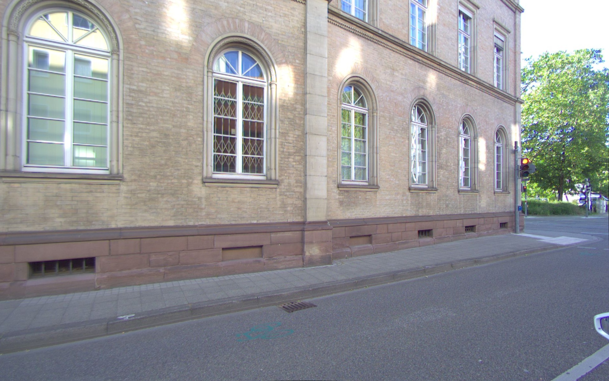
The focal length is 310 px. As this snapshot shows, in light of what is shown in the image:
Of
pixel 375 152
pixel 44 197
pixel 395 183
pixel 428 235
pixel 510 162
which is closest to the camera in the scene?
pixel 44 197

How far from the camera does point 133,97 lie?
214 inches

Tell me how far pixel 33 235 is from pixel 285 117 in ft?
15.6

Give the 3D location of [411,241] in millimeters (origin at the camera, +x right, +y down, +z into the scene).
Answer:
(3219, 1445, 9590)

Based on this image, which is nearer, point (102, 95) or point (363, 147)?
point (102, 95)

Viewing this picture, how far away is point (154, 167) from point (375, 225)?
5.70 metres

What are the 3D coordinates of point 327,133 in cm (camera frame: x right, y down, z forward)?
(51, -140, 770)

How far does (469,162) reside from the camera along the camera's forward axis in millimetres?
12432

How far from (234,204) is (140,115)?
226cm

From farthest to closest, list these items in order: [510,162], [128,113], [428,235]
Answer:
1. [510,162]
2. [428,235]
3. [128,113]

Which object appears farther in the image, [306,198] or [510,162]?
[510,162]

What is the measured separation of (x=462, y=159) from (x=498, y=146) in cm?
301

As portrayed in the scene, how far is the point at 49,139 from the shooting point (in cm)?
505

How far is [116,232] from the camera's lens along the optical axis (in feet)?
17.1

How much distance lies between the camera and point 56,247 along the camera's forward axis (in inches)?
191

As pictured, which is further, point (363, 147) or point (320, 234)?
point (363, 147)

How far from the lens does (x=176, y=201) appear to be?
5736 millimetres

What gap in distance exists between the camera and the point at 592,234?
44.5 feet

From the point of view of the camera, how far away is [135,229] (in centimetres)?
539

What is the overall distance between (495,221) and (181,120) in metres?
13.2

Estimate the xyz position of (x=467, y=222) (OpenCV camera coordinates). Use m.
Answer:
(6.13, 1.10, 11.92)

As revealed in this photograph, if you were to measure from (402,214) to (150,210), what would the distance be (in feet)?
22.6

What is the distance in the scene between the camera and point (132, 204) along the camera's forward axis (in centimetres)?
542
